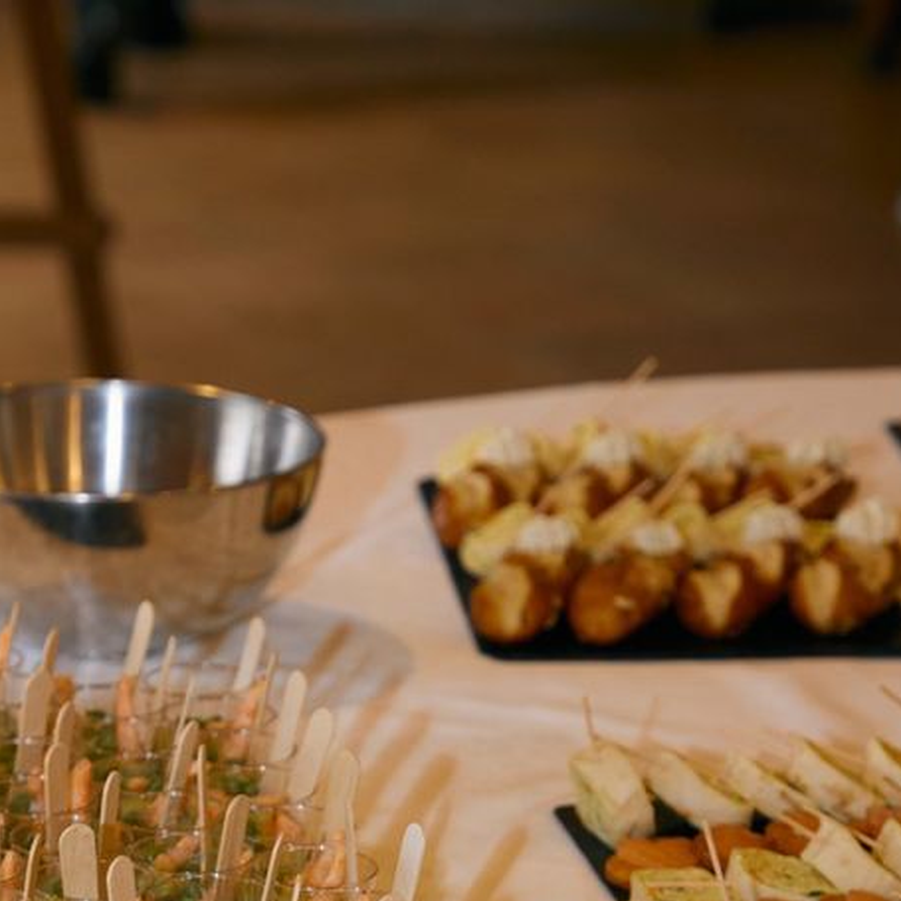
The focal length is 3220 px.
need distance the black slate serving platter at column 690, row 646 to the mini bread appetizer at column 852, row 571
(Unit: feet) about 0.4 ft
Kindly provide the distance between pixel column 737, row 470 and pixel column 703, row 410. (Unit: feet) about 0.7 ft
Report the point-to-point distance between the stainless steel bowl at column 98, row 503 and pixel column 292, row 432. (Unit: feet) about 0.7 ft
